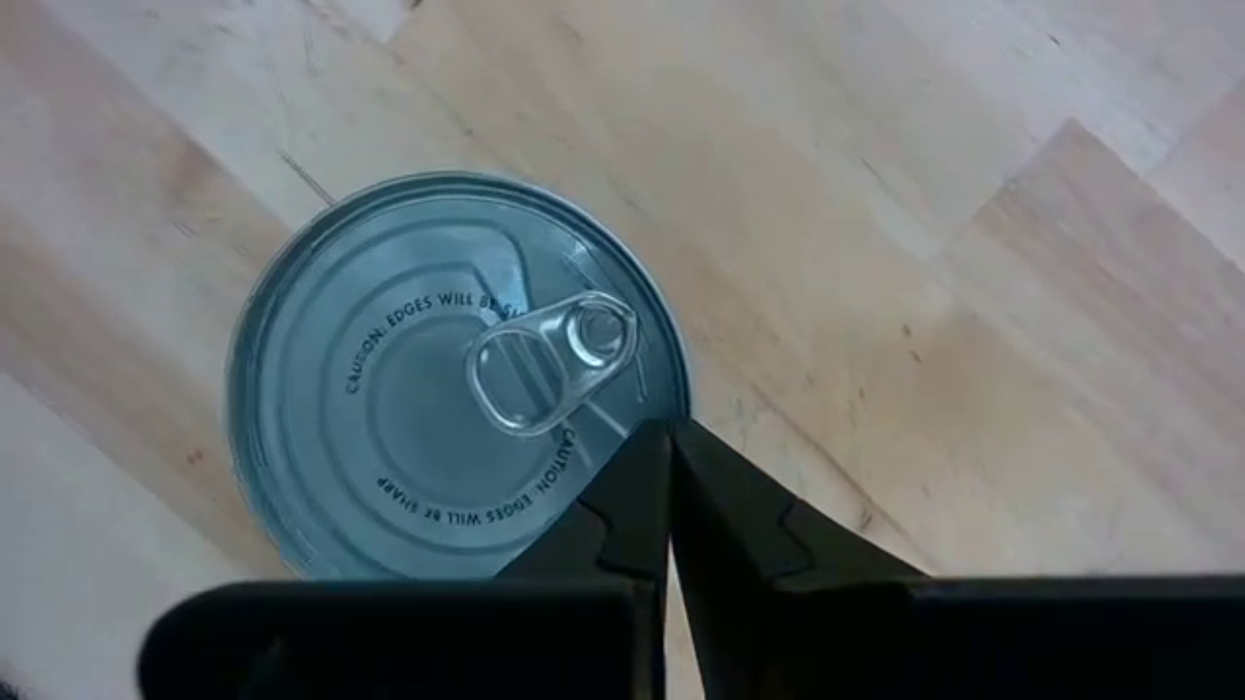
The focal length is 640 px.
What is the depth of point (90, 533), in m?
0.16
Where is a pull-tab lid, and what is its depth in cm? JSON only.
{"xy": [403, 487], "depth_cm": 11.9}
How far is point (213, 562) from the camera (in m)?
0.16
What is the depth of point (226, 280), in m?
0.15
